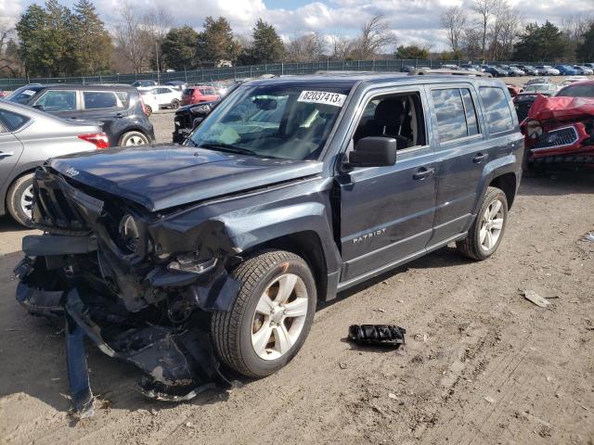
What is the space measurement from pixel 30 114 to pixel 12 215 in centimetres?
132

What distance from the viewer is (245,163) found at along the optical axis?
345cm

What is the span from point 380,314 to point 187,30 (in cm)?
7155

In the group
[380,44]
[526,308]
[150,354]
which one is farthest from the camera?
[380,44]

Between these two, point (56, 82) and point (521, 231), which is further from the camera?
point (56, 82)

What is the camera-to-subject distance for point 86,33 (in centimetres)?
5694

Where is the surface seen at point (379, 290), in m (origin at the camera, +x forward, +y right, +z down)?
(4.73, 0.78, 0.65)

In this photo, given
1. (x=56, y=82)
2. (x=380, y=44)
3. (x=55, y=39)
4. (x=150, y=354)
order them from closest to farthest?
(x=150, y=354)
(x=56, y=82)
(x=55, y=39)
(x=380, y=44)

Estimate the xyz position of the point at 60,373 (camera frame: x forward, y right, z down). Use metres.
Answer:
(3.30, -1.57, 1.00)

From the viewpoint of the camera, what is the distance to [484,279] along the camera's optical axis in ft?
16.8

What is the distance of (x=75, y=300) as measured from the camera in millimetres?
3350

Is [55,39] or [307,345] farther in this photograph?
[55,39]

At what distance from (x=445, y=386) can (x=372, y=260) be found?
1.12 metres

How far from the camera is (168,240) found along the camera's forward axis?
274 centimetres

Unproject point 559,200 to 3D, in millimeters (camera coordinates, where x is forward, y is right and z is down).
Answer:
(8453, 4465, -371)

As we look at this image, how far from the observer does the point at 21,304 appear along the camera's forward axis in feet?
12.2

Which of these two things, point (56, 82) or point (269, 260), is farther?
point (56, 82)

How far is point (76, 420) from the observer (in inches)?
112

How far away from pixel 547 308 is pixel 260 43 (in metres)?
68.9

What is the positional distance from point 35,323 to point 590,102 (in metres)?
9.39

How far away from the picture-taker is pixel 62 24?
56.5 metres

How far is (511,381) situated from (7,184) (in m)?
5.89

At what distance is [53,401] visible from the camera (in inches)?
119
